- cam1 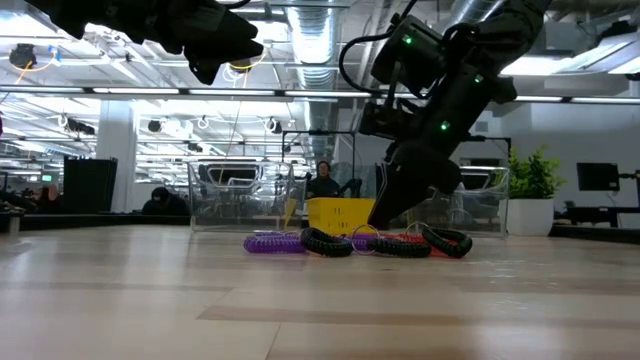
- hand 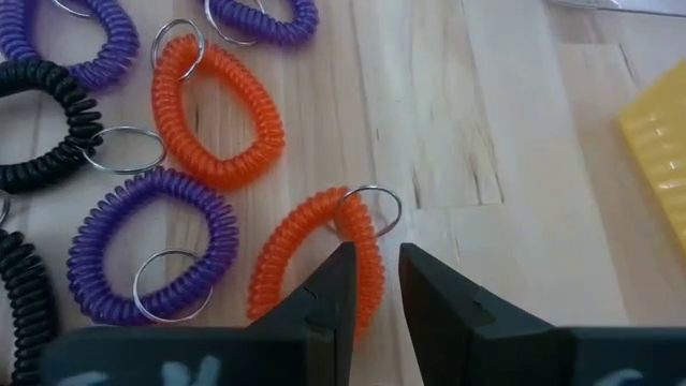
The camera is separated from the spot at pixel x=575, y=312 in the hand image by 14 centimeters.
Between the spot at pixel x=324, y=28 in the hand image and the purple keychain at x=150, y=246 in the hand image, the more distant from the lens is the spot at pixel x=324, y=28 in the hand image.
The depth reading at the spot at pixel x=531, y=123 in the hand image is 16 centimeters.
